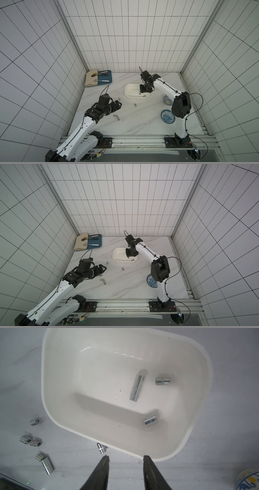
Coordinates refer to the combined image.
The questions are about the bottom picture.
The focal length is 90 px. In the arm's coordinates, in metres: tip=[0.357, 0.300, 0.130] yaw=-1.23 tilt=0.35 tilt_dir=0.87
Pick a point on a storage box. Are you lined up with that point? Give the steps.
Storage box: at (46, 387)
Spot straight below the gripper: (136, 424)
Offset right in the picture ≈ -0.156 m
Offset up in the picture ≈ 0.074 m
Picture right, in the arm's axes = (cos(yaw), sin(yaw)) = (cos(-1.23), sin(-1.23)) = (0.334, -0.942)
Picture up, in the arm's axes = (-sin(yaw), cos(yaw)) = (0.942, 0.334)
Move = offset right × picture right + offset up × picture up = -0.156 × (0.334, -0.942) + 0.074 × (0.942, 0.334) = (0.018, 0.172) m
Goal = tip + move = (0.357, 0.300) + (0.018, 0.172) = (0.375, 0.472) m
Length of the move = √(0.018² + 0.172²) = 0.173 m
Lined up (within 0.02 m)? 0.173 ≥ 0.02, so no
